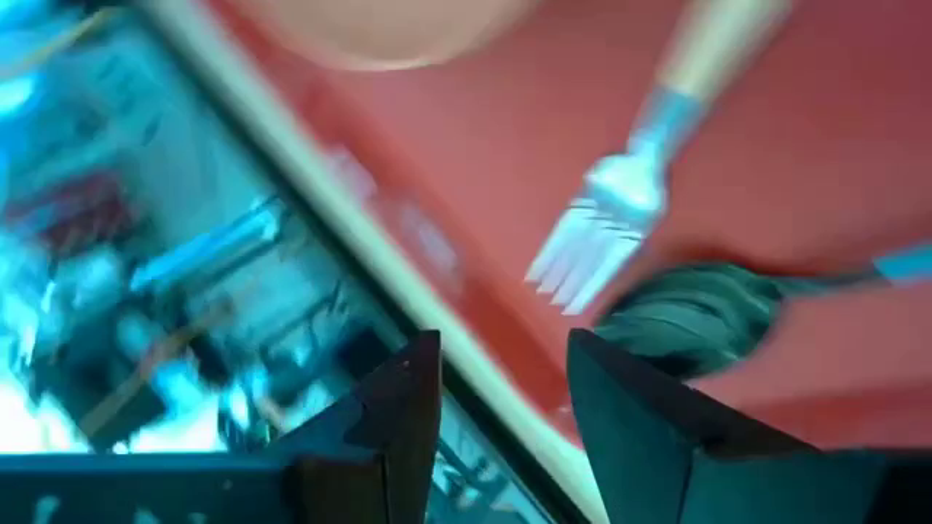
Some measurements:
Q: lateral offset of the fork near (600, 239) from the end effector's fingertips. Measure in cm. It comes to 3.9 centimeters to the right.
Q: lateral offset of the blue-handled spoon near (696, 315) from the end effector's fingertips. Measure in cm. It comes to 6.5 centimeters to the right.
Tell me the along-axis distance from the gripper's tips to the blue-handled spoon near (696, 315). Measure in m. Approx. 0.045 meters.
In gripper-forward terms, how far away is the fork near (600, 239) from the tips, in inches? Approx. 2.9 inches.
